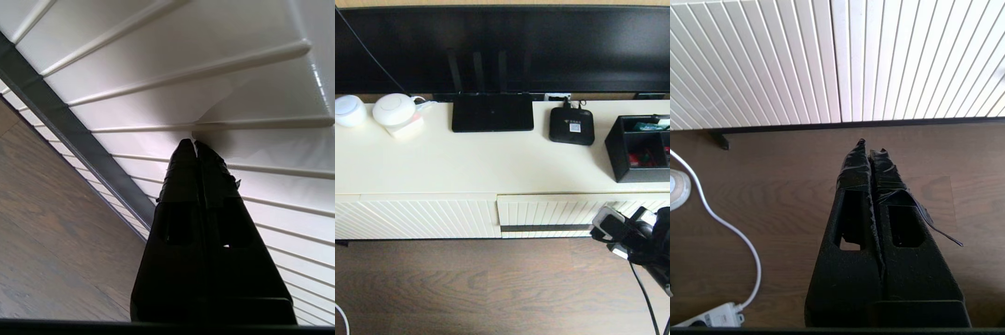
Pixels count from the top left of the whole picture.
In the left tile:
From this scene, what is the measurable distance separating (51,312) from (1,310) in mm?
74

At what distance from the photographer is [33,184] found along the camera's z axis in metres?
0.431

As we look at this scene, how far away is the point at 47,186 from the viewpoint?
1.456ft

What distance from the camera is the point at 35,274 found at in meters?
0.444

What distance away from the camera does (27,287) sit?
0.439 meters

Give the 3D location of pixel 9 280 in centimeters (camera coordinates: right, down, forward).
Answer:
(-22.5, 16.1, 42.3)

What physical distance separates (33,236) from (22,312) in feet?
0.370

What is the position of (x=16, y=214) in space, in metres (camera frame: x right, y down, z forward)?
(-0.213, 0.065, 0.421)

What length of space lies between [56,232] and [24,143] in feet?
0.464

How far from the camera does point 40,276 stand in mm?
450

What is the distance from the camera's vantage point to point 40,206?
0.440 metres

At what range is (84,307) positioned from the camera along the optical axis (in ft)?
1.633

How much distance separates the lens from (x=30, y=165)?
427 millimetres
